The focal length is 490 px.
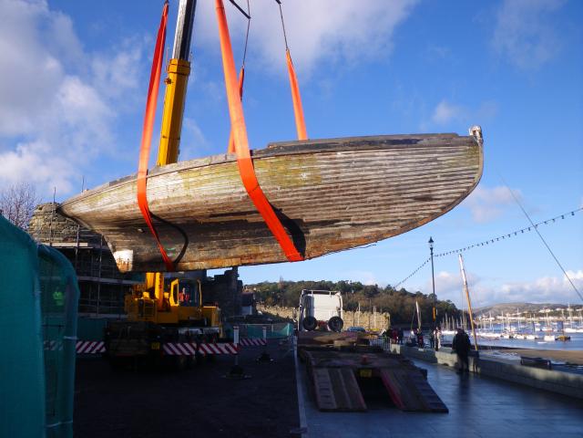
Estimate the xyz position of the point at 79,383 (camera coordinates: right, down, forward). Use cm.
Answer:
(-452, 351, 1043)

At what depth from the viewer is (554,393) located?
8859 mm

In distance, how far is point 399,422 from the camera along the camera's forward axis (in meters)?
6.57

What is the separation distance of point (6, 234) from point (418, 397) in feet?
21.2

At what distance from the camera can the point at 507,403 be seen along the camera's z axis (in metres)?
8.02

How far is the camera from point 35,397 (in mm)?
2846

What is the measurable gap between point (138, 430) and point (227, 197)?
318cm

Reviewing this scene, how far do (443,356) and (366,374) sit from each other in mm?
8108

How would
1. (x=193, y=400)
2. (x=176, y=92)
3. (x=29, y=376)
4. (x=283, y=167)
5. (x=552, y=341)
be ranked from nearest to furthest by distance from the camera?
(x=29, y=376) → (x=283, y=167) → (x=193, y=400) → (x=176, y=92) → (x=552, y=341)

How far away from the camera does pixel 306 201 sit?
260 inches

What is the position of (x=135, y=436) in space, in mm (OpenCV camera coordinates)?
(-1867, 2596, 5840)

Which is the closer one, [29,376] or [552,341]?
[29,376]

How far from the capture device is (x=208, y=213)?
22.9ft

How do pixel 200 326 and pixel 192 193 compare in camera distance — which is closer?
pixel 192 193

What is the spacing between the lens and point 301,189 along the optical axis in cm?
645

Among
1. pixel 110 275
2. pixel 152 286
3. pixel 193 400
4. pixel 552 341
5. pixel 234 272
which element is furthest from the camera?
pixel 552 341

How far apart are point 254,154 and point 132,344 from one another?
8065 millimetres

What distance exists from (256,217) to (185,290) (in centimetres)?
870

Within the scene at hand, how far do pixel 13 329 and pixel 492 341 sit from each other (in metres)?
50.7

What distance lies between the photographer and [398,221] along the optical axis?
273 inches

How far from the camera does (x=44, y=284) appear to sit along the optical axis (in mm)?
3215

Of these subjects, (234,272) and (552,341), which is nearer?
(234,272)

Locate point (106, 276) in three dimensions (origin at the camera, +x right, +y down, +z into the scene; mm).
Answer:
(-10160, 3170, 26781)
